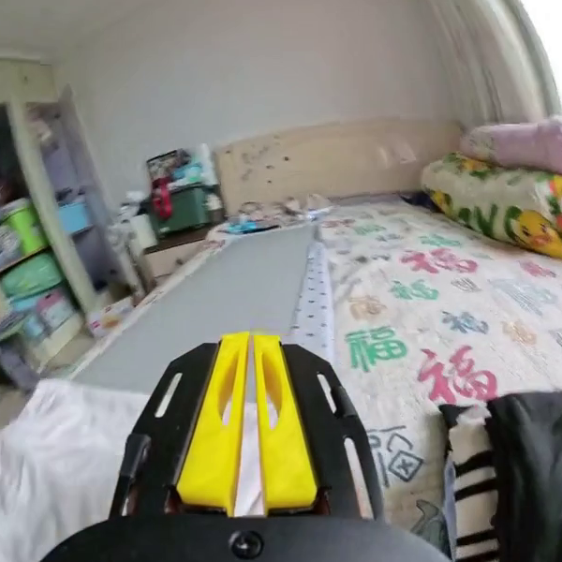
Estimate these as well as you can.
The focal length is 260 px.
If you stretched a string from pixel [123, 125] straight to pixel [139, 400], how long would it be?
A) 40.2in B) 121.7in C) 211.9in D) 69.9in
B
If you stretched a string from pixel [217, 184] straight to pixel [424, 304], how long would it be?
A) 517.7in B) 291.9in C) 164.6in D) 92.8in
D
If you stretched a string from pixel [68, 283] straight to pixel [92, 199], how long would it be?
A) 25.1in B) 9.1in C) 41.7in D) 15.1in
C
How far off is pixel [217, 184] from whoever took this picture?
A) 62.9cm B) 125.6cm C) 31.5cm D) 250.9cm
D
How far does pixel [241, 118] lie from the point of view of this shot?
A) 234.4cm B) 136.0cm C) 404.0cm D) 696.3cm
A
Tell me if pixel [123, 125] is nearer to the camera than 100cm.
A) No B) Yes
A
